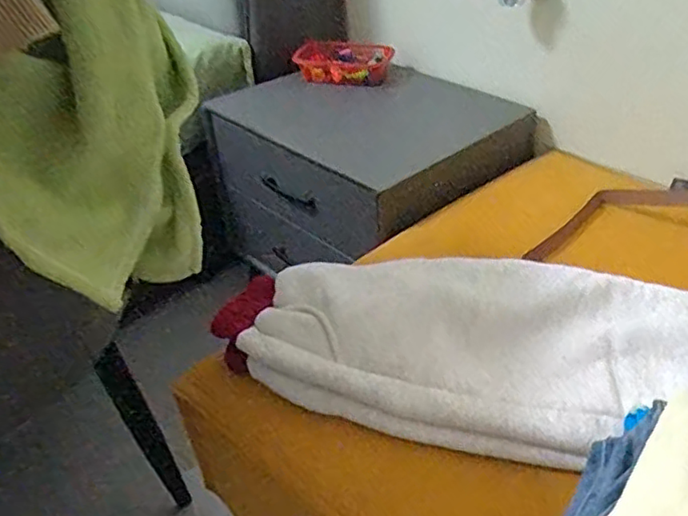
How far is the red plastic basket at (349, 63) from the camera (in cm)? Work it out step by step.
Edge pixels: (291, 59), (390, 64)
Physical span ≈ 19.5 cm
Span in pixels = sqrt((390 - 291)^2 + (64 - 59)^2) = 99 px
Focal length ≈ 630 px
Distance = focal length * physical span / span in pixels = 630 * 19.5 / 99 = 124.1 cm
